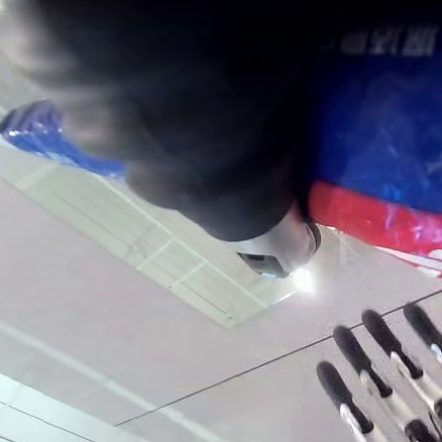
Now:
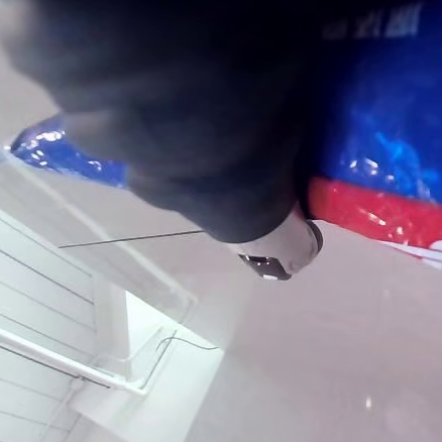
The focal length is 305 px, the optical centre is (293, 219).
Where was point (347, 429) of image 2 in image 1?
out of view
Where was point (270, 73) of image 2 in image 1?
on the gripper
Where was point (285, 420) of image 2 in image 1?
out of view
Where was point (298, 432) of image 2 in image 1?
out of view
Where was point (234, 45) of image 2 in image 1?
on the gripper
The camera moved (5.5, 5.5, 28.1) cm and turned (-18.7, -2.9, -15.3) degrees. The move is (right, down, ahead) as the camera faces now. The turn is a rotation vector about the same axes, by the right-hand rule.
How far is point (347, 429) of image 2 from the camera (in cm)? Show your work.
Match in image 1: out of view, so can't triangulate
Depth by eye ≈ 112.3 cm
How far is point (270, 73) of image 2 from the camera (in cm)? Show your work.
Match in image 1: it moves with the camera, so can't triangulate
Depth by eye ≈ 6.1 cm
